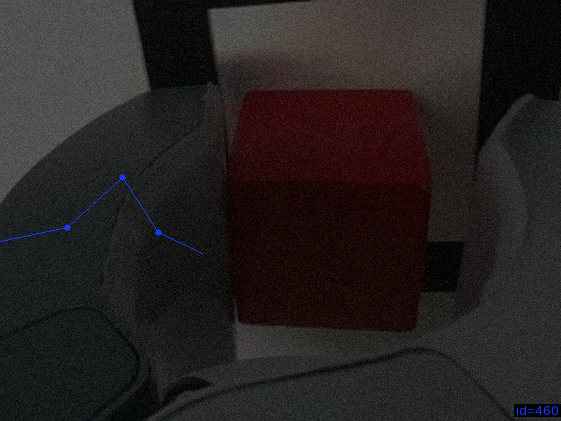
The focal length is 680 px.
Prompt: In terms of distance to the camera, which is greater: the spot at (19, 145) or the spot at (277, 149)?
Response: the spot at (19, 145)

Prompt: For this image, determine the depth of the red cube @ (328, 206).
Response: 133mm

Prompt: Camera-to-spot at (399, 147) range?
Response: 140mm

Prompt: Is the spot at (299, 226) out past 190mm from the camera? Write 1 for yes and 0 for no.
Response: 0

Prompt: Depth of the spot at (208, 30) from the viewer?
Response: 156mm

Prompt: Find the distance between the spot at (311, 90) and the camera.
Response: 163mm

